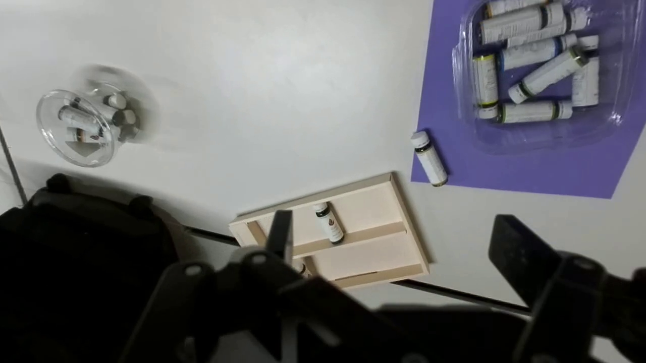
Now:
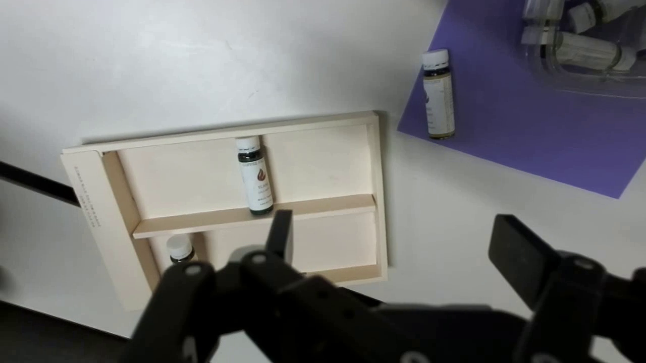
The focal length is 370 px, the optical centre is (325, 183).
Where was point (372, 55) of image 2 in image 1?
[381, 142]
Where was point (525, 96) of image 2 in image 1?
[497, 145]
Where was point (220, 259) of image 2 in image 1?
[322, 268]
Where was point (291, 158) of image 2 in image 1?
[348, 207]
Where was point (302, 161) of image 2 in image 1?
[355, 208]
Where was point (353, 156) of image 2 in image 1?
[385, 201]
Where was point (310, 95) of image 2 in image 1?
[349, 171]
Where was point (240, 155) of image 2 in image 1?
[317, 213]
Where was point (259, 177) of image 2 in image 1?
[330, 223]
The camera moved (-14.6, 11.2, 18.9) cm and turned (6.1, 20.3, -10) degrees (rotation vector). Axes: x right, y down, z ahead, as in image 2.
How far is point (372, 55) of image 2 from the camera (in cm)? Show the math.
Same point in image 1: (381, 142)
Lens distortion: small
Corrected for the turn = (381, 142) rotated by (-6.1, -20.3, 10) degrees = (252, 180)
Parallax in y = 180 − 55 = 125 px
Pixels from centre = 180 − 183 = -3 px
Depth = (focal length × move down − pixels from centre × move ahead) / parallax = (370 × 11.2 − (-3) × 18.9) / 125 = (4144 − (-56.7)) / 125 = 4200.7 / 125 = 33.6 cm
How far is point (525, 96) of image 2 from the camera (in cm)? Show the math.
Same point in image 1: (497, 145)
Lens distortion: small
Corrected for the turn = (497, 145) rotated by (-6.1, -20.3, 10) degrees = (356, 203)
Parallax in x = 356 − 525 = -169 px
Pixels from centre = 356 − 325 = 31 px
Depth = (focal length × move right − pixels from centre × move ahead) / parallax = (370 × (-14.6) − 31 × 18.9) / (-169) = (-5402 − 585.9) / (-169) = -5987.9 / (-169) = 35.4 cm
